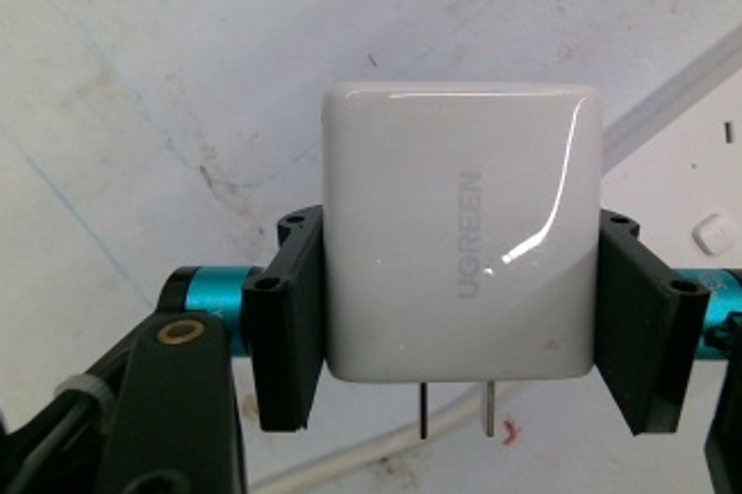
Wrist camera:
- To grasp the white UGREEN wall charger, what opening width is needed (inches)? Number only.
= 1.9
